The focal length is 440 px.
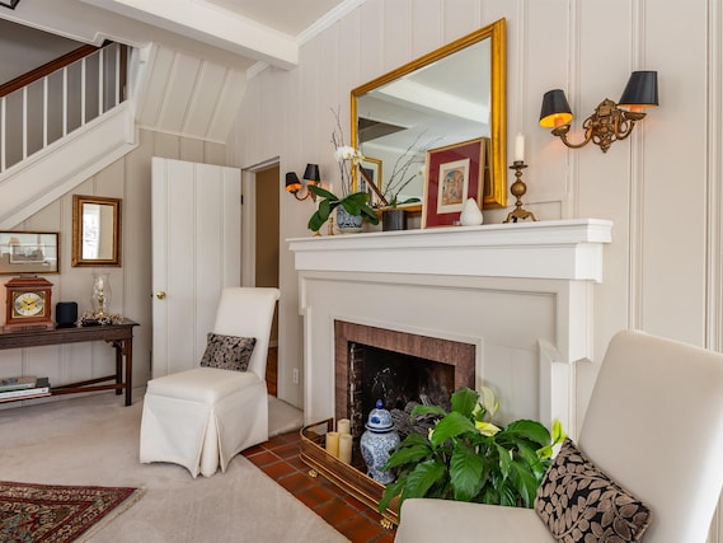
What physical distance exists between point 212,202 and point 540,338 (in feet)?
11.3

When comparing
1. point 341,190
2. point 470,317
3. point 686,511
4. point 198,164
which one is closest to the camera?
point 686,511

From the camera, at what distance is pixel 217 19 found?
305cm

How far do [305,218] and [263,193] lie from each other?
222 centimetres

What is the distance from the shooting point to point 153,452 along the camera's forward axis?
2554mm

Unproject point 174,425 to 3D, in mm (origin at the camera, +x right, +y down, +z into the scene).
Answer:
(-1050, 866, 2514)

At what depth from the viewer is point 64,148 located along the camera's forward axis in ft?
12.3

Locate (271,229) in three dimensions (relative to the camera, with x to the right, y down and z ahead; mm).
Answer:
(-1149, -538, 5664)

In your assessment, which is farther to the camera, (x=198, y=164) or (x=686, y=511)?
(x=198, y=164)

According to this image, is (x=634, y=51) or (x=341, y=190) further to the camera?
(x=341, y=190)

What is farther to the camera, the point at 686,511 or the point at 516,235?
the point at 516,235

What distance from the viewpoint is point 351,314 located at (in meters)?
2.64

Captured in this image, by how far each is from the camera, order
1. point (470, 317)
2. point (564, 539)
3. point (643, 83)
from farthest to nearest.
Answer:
1. point (470, 317)
2. point (643, 83)
3. point (564, 539)

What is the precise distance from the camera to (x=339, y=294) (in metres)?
2.74

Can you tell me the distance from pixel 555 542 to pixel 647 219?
1.12 meters

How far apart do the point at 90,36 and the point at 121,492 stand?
3.25 metres

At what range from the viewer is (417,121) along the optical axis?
7.92ft

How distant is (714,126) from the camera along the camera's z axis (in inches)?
54.5

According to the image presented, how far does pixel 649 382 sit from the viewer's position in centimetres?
104

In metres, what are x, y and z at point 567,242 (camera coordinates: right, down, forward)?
(0.75, -0.11, 1.56)

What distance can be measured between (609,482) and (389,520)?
1.19 meters

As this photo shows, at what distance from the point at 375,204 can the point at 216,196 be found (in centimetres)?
215

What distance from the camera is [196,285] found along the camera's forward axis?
4.12m
